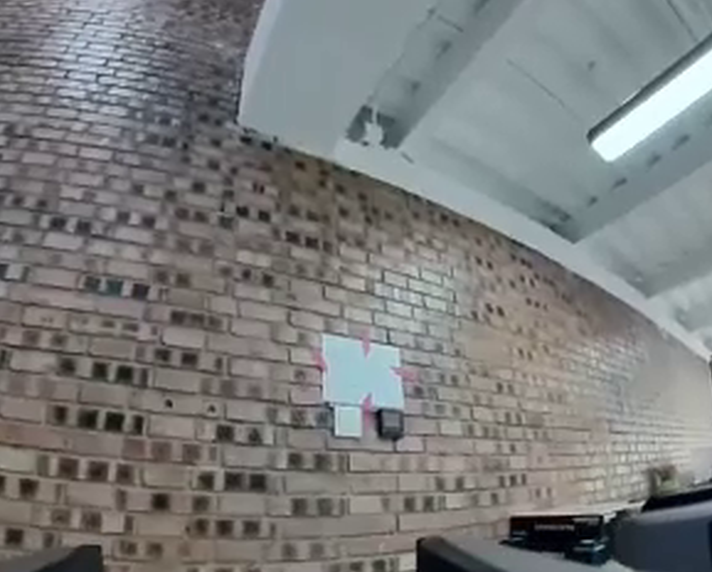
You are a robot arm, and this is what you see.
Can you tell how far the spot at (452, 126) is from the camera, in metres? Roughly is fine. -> about 1.95 m
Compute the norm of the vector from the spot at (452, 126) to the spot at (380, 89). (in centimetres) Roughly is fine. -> about 42 cm
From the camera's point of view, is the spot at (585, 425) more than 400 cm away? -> no
